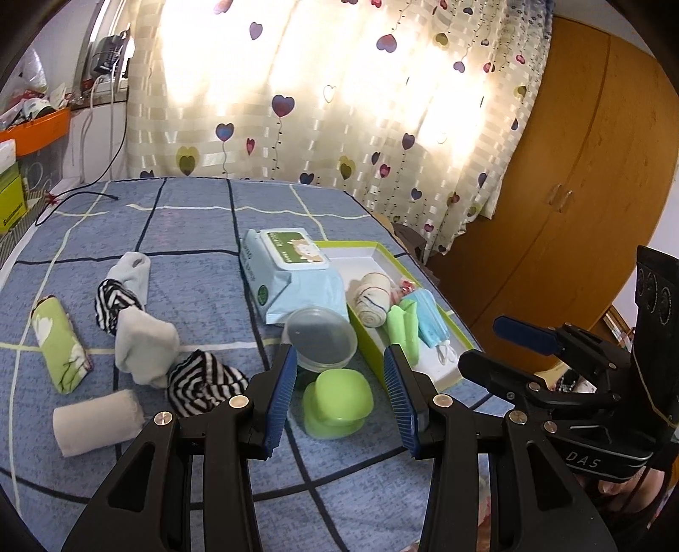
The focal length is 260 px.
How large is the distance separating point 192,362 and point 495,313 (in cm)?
111.7

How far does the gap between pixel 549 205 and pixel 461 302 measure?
605 millimetres

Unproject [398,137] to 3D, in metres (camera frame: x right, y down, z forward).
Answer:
(0.210, -0.507, 0.782)

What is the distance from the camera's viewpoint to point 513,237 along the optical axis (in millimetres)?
876

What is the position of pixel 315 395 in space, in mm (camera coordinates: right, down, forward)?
(-18, 87, 192)

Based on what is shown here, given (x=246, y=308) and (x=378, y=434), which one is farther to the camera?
(x=246, y=308)

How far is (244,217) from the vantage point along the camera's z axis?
1.494ft

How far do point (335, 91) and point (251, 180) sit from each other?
0.329 m

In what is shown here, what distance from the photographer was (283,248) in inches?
11.89

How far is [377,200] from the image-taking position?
0.933 m

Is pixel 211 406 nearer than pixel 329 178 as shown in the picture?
Yes

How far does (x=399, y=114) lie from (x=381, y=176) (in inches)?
9.20

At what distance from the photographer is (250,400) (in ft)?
0.255

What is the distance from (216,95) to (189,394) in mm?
614

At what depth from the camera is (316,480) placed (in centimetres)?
18.1

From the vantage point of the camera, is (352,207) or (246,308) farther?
(352,207)

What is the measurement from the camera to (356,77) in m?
0.548

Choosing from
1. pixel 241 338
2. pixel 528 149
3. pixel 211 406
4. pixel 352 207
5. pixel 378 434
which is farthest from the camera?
pixel 528 149

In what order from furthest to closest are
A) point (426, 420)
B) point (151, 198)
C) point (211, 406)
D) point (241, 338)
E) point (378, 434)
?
point (151, 198), point (241, 338), point (378, 434), point (211, 406), point (426, 420)

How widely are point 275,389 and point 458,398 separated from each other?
0.300 m

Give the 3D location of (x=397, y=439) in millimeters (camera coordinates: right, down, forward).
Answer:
(63, 161, 232)

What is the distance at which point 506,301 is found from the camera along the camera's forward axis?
0.923 meters

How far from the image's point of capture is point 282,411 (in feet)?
0.283
